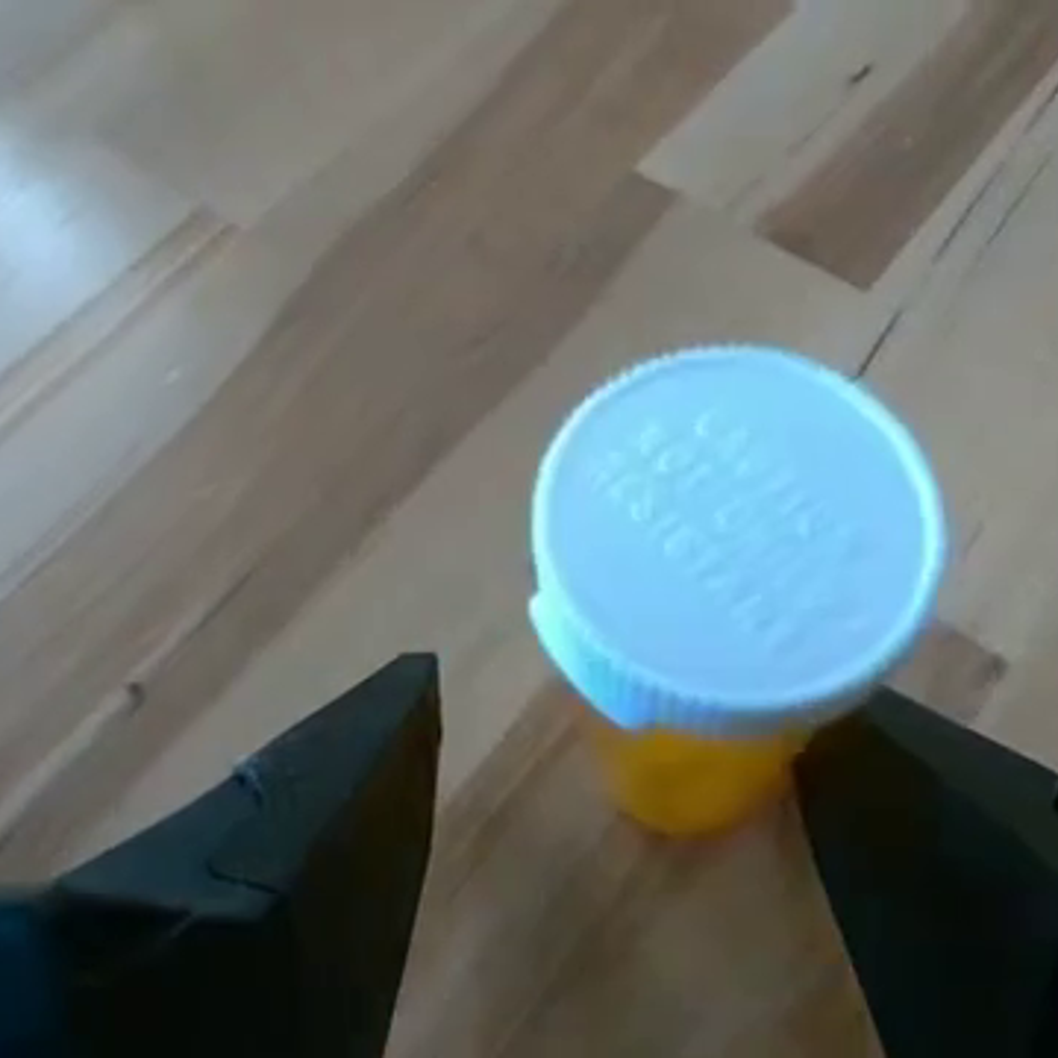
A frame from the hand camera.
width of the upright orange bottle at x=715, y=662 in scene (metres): 0.028
